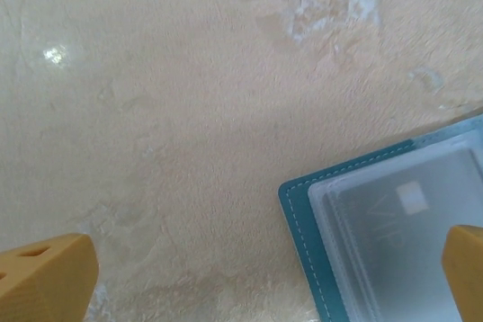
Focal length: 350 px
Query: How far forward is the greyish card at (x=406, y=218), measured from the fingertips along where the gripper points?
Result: Still 3.0 centimetres.
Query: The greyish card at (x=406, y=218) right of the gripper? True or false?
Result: True.
